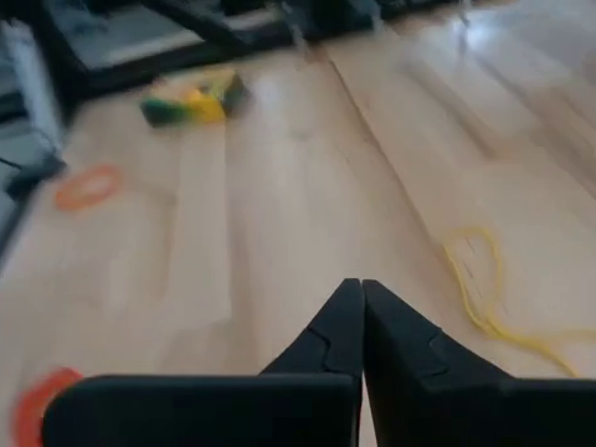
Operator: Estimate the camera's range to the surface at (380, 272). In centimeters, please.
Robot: 25.5
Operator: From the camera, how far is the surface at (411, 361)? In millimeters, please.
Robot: 61
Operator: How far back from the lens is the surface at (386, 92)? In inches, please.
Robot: 16.3
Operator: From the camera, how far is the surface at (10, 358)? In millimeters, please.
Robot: 278
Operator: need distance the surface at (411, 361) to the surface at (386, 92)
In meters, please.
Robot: 0.393
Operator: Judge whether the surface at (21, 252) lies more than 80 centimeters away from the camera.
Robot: no
